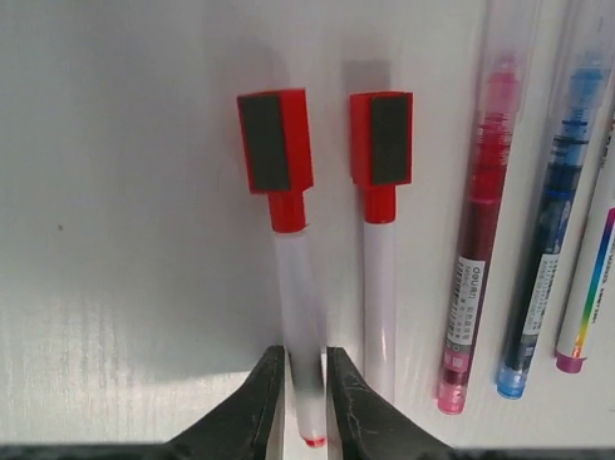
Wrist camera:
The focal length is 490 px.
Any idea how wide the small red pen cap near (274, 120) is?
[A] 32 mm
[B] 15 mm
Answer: B
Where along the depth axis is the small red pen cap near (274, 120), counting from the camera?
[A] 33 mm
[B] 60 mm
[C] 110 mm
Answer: C
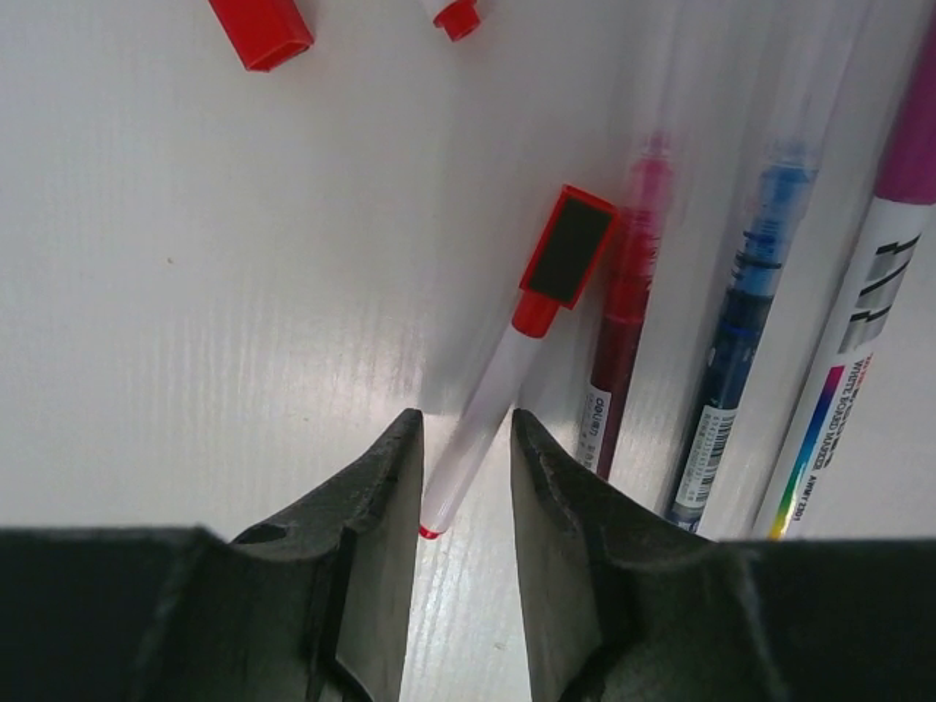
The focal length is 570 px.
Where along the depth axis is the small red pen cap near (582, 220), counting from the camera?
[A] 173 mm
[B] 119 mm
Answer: B
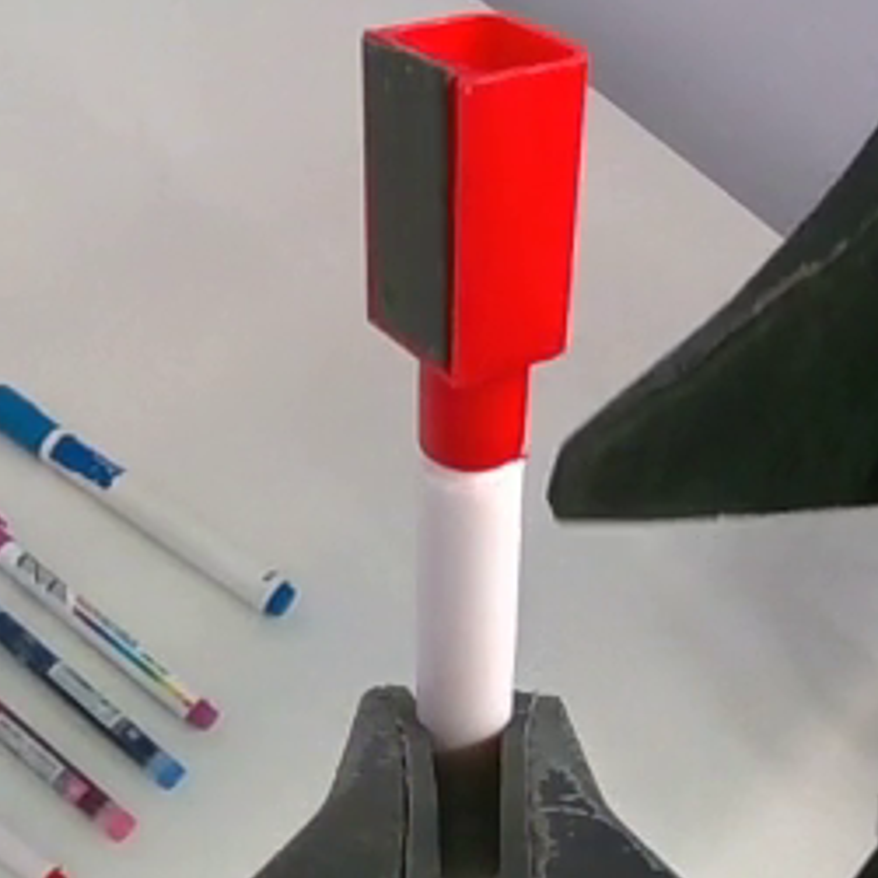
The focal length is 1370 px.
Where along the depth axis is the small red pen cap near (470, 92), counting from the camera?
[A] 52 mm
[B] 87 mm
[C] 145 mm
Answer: B
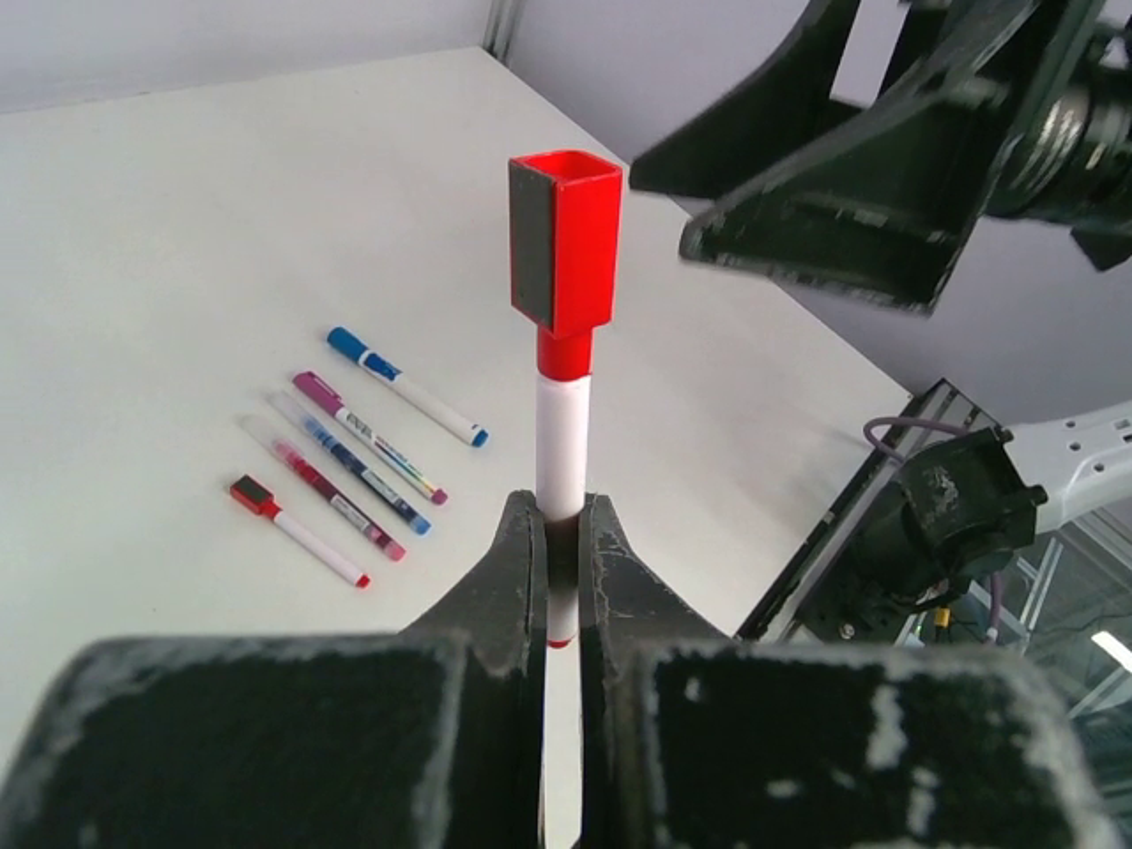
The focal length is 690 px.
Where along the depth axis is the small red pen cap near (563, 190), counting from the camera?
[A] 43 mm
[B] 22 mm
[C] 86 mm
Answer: C
